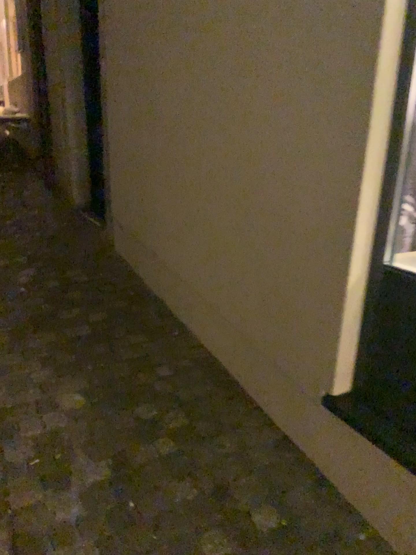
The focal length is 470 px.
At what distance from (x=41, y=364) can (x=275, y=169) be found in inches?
54.3

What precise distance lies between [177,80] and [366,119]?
127 cm

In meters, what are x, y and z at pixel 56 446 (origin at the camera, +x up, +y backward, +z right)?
(-0.64, -1.70, -0.55)

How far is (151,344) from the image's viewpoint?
2367 millimetres

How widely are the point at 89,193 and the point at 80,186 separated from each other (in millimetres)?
212

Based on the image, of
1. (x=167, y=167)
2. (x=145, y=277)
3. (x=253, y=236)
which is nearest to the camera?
(x=253, y=236)

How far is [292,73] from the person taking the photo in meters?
1.52

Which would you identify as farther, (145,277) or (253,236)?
(145,277)

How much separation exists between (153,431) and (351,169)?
47.0 inches

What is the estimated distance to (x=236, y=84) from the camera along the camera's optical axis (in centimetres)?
183

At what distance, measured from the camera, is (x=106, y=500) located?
4.95 ft

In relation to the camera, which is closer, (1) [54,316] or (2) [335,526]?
(2) [335,526]

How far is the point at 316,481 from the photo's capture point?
5.22 feet

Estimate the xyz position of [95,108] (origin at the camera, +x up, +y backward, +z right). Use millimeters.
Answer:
(1508, -4312, -1035)

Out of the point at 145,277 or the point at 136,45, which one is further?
the point at 145,277

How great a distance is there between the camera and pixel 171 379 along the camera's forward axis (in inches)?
83.1

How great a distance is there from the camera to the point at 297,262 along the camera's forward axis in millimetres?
1633

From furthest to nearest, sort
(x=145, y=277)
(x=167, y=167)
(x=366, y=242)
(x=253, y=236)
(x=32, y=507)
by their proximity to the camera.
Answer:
(x=145, y=277), (x=167, y=167), (x=253, y=236), (x=32, y=507), (x=366, y=242)

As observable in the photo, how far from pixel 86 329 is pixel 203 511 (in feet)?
4.11

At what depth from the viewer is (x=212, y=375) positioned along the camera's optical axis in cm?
217

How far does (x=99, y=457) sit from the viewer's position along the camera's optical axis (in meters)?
1.67

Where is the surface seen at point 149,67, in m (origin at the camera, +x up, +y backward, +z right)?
(1.12, -2.55, -0.32)

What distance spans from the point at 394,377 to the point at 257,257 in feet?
2.26
